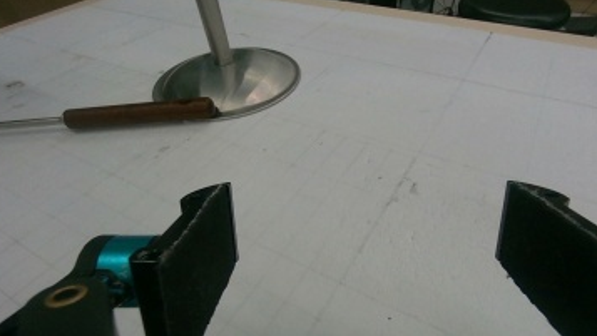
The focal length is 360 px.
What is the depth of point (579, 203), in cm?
23.2
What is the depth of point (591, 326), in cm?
7.0
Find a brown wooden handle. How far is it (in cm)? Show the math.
Position in the image: (194, 109)
Edge pixels: (64, 120), (214, 107)
Span in pixels = √((214 - 64)² + (120 - 107)²) = 151 px
Actual span ≈ 12.9 cm
Depth = focal length · actual span / span in pixels = 360 · 12.9 / 151 = 30.8 cm
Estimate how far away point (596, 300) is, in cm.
6.8
